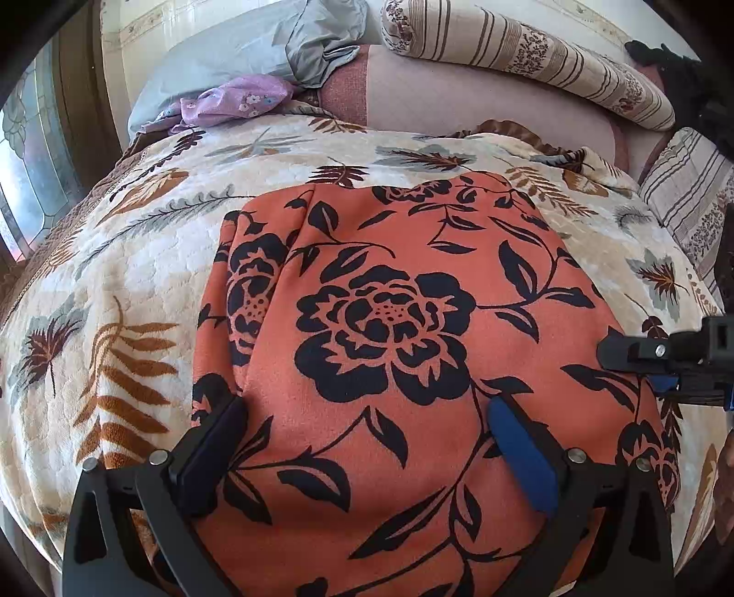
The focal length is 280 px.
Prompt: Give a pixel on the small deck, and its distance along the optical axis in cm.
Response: Not visible

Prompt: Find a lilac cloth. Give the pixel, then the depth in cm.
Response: (234, 98), 35.1 cm

